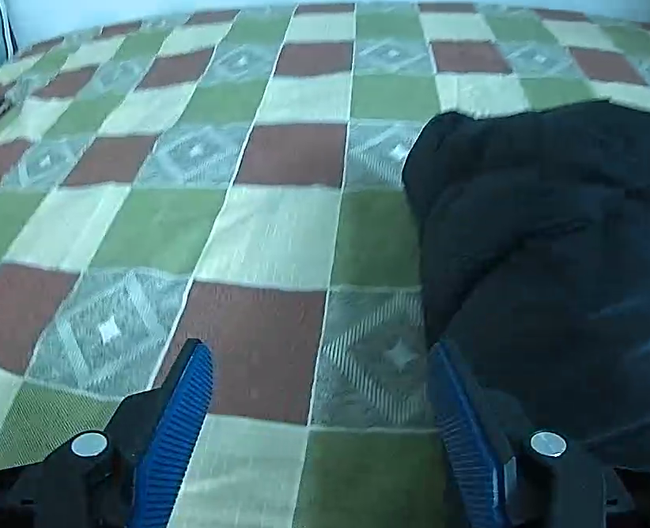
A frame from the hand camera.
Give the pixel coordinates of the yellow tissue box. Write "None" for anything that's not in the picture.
None
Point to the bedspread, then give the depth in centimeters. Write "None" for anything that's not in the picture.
column 162, row 224, 38.1 centimeters
